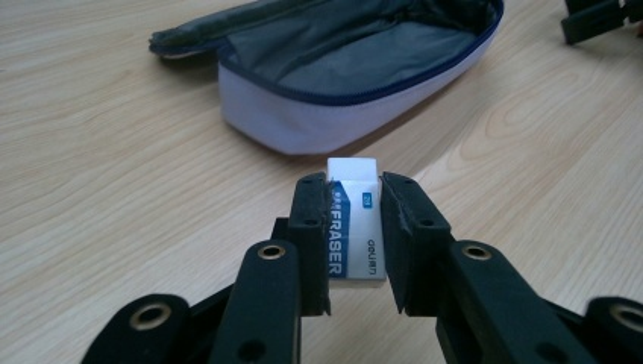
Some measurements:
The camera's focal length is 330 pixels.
### Find which of the point at <461, 184> and the white eraser seen at <352, 220> lies farther from the camera. Use a full sentence.
Of the point at <461, 184> and the white eraser seen at <352, 220>, the one with the larger depth is the point at <461, 184>.

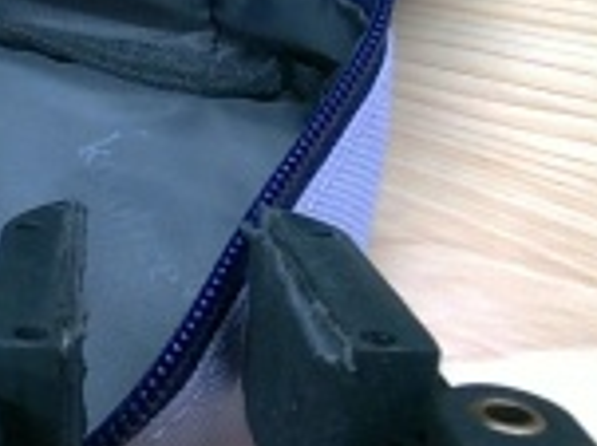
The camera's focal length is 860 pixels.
### Find which of the point at <484, 120> and the point at <341, 349> lies farther from the camera. Use a full sentence.
Of the point at <484, 120> and the point at <341, 349>, the one with the larger depth is the point at <484, 120>.

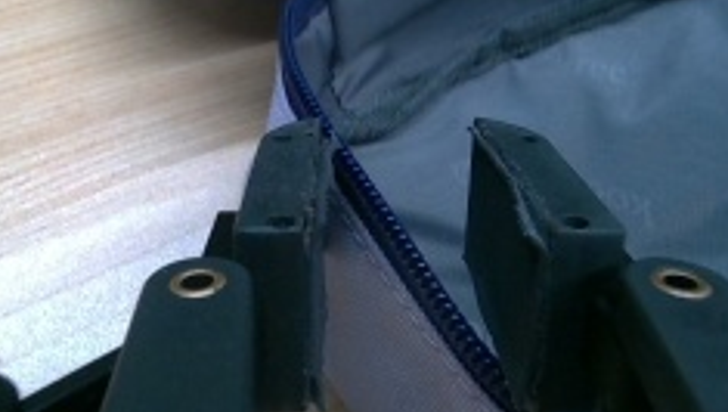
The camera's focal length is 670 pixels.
### Find which of the point at <410, 38> and the point at <66, 230> lies farther from the camera. Use a full sentence.
Of the point at <410, 38> and the point at <66, 230>, the one with the larger depth is the point at <410, 38>.

